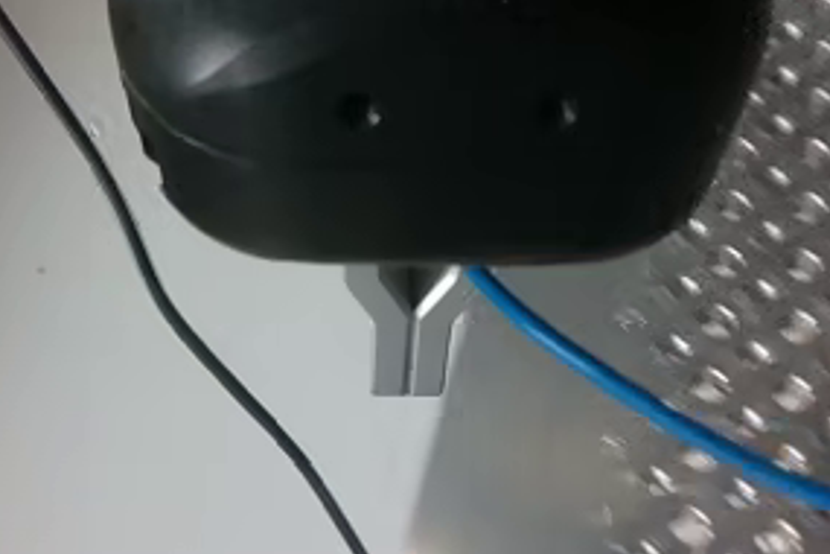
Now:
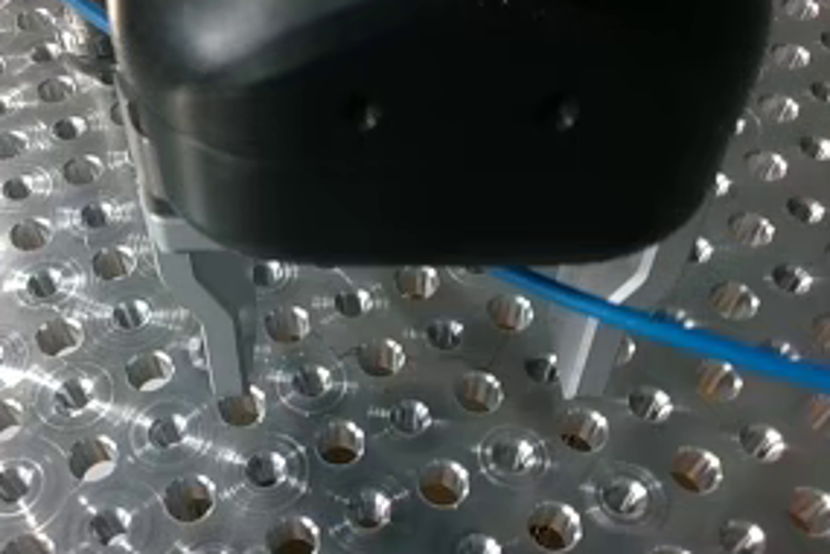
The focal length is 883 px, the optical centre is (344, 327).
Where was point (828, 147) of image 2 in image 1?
out of view
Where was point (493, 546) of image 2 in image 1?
out of view
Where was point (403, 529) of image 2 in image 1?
out of view
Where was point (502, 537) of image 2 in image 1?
out of view
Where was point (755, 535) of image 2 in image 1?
out of view
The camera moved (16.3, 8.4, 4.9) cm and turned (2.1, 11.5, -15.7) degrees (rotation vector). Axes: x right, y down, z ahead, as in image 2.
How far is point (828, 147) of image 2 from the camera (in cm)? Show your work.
Same point in image 1: out of view, so can't triangulate
Depth by eye ≈ 20.3 cm
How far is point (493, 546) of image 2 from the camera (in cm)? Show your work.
Same point in image 1: out of view, so can't triangulate
Depth by eye ≈ 15.1 cm
